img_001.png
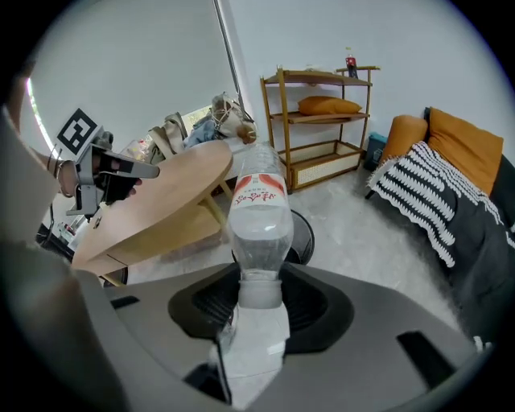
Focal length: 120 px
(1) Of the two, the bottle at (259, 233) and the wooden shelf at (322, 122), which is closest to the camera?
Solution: the bottle
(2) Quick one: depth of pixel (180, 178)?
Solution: 28.9 cm
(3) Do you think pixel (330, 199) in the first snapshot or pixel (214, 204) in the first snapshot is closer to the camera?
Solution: pixel (214, 204) in the first snapshot
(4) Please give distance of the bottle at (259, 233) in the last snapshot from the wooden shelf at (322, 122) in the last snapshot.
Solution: 69.5 cm
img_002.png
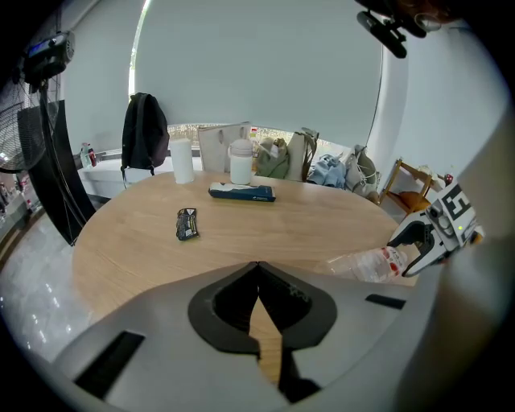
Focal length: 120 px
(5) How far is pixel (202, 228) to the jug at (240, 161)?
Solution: 21.3 cm
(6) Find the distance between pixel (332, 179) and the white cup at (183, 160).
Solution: 62.8 cm
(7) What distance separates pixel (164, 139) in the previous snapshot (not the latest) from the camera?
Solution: 54.1 cm
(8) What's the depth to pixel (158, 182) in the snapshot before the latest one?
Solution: 32.3 cm
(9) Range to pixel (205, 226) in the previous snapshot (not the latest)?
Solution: 27.7 cm
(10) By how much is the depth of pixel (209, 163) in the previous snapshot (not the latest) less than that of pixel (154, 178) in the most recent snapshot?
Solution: 5.3 cm
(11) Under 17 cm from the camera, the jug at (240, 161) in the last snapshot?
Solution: no
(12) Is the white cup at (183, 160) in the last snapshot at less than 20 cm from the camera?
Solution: no
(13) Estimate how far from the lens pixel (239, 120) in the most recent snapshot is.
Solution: 61.9 cm
